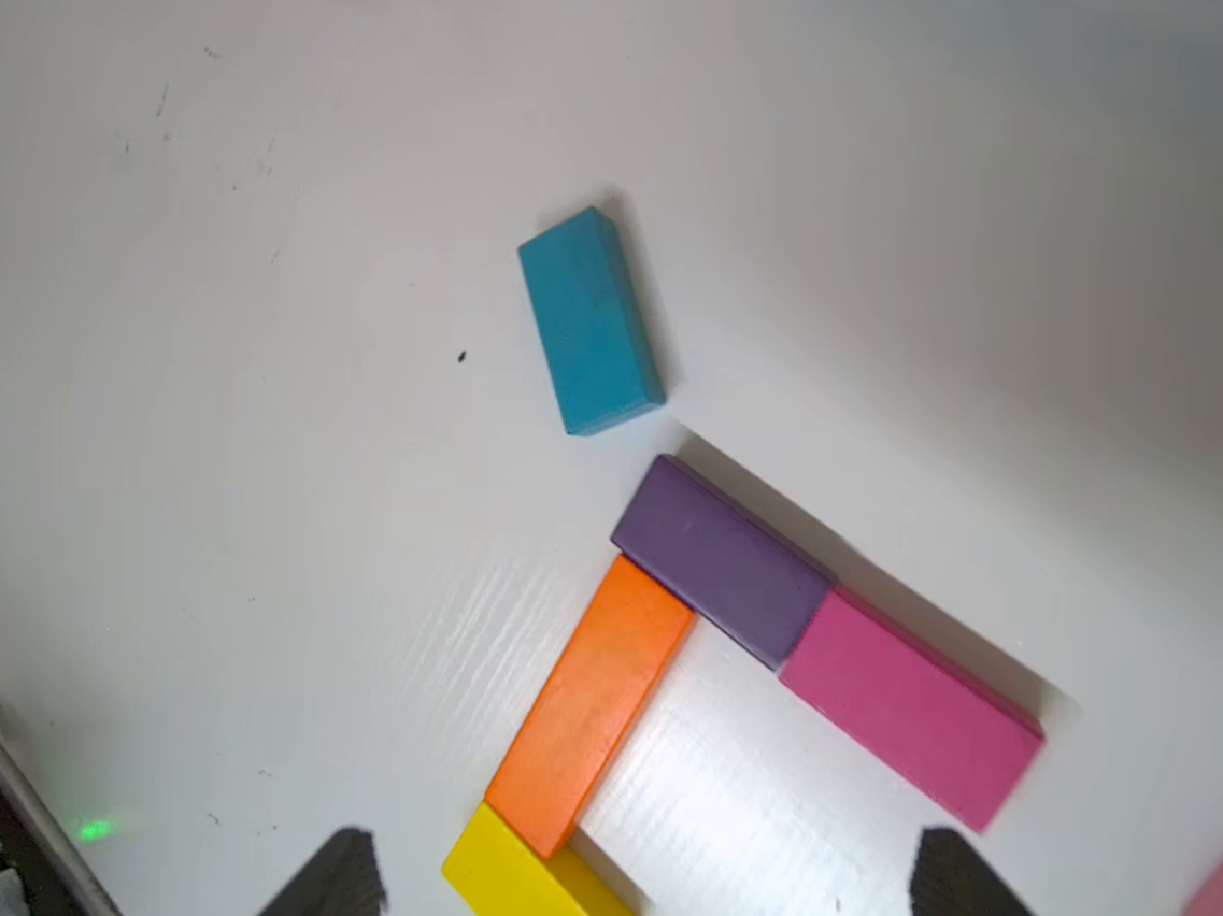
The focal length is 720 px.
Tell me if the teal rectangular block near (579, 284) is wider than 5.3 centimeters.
No.
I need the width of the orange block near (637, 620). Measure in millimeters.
Around 28 millimeters, I'd say.
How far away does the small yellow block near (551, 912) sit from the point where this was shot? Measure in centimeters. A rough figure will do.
Close to 22 centimeters.
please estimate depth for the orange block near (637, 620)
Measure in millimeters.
Looks like 211 millimeters.
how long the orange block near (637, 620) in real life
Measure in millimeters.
88 millimeters or so.
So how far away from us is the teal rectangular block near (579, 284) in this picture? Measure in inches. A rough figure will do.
I'd say 9 inches.
